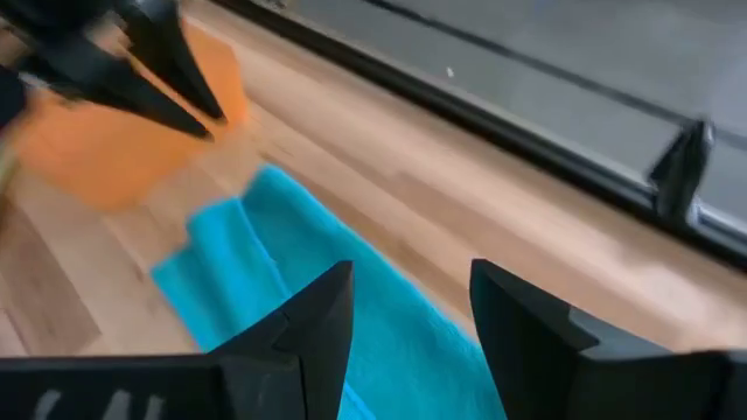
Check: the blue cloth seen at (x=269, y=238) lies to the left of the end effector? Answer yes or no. Yes.
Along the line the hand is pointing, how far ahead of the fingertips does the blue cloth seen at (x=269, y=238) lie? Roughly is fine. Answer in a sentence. The along-axis distance from the fingertips to the blue cloth seen at (x=269, y=238) works out to 18 cm.
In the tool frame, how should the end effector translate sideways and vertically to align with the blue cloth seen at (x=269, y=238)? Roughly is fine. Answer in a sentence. The sideways and vertical offset from the gripper's axis to the blue cloth seen at (x=269, y=238) is 10 cm to the left and 7 cm down.
